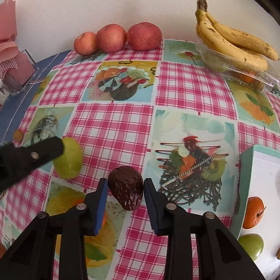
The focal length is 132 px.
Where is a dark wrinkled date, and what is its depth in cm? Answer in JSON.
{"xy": [126, 187], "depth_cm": 10.8}
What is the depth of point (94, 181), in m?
0.152
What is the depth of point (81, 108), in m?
0.197
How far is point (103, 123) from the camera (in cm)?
17.8
